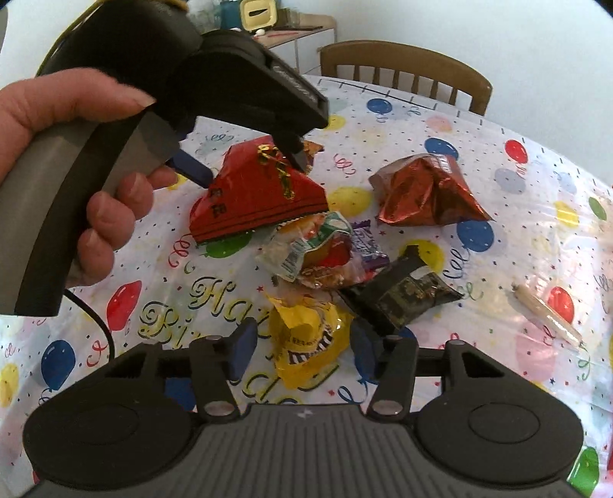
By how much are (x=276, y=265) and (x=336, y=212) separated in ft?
0.20

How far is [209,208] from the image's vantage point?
0.21 metres

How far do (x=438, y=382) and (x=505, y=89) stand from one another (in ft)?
3.49

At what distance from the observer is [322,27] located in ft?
2.44

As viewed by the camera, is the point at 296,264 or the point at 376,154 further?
the point at 376,154

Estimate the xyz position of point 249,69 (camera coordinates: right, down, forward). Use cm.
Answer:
(-2.4, -8.3, 10.7)

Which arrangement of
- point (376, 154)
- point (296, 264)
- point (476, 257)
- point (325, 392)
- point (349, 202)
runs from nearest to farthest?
point (325, 392), point (296, 264), point (476, 257), point (349, 202), point (376, 154)

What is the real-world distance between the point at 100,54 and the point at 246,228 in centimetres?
16.0

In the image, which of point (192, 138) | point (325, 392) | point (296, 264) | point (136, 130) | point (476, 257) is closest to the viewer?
point (136, 130)

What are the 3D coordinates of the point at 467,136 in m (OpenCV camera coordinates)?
(0.219, -0.159, 0.315)

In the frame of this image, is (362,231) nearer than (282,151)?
No

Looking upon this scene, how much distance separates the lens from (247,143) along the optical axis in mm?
213

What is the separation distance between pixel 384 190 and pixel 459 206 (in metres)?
0.06

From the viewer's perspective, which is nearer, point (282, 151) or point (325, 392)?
point (325, 392)

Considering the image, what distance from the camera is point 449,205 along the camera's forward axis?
0.19m

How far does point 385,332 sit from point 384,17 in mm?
1079

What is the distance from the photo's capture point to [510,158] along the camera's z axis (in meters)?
0.29

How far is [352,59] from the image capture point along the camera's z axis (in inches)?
24.04

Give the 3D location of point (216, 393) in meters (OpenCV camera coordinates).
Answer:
(-0.021, 0.033, 0.061)

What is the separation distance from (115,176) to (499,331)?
0.25m

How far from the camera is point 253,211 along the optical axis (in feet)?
0.68

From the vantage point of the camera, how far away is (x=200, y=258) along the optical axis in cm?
22.0

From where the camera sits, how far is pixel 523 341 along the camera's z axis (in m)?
0.16
